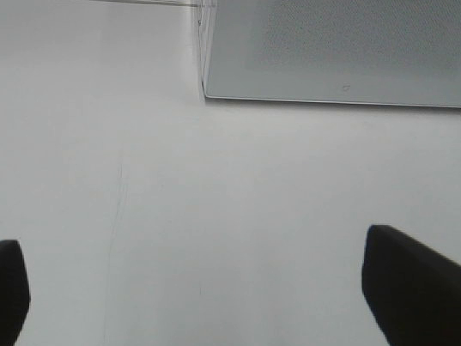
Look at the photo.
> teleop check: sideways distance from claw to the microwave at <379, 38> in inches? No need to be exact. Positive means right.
+8
